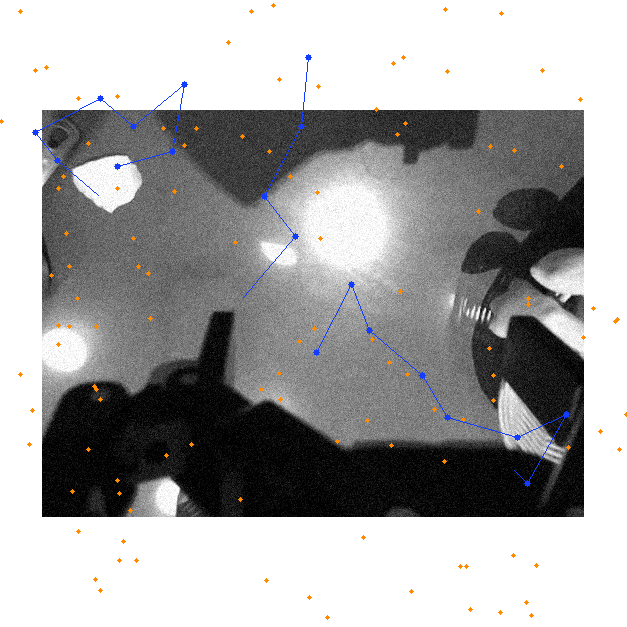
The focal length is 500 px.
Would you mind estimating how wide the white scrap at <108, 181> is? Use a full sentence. Side to side, the width of the white scrap at <108, 181> is about 0.042 m.
